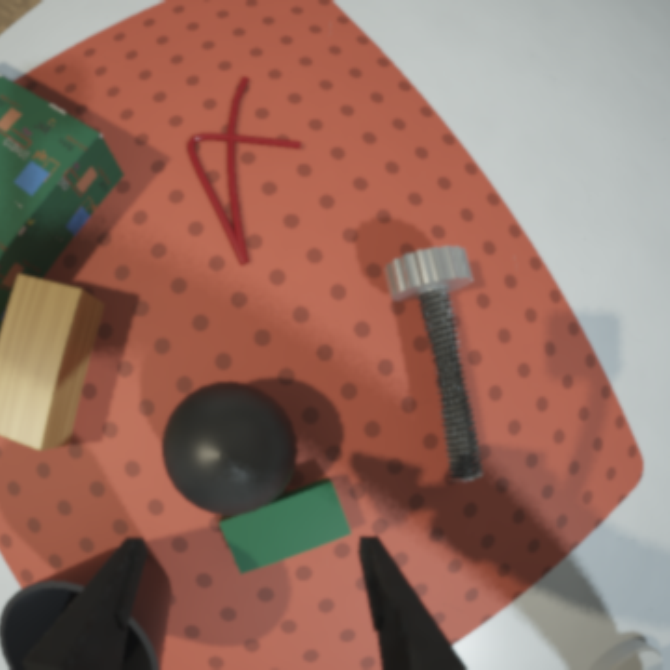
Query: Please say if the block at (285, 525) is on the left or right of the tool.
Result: Right
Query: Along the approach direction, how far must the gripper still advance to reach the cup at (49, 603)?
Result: Roughly 3.9 cm
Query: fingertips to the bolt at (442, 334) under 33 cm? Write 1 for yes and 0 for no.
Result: 1
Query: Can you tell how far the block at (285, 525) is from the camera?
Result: Roughly 23.5 cm
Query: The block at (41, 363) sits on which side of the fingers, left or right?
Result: Left
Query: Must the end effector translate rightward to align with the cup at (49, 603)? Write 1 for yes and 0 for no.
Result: 0
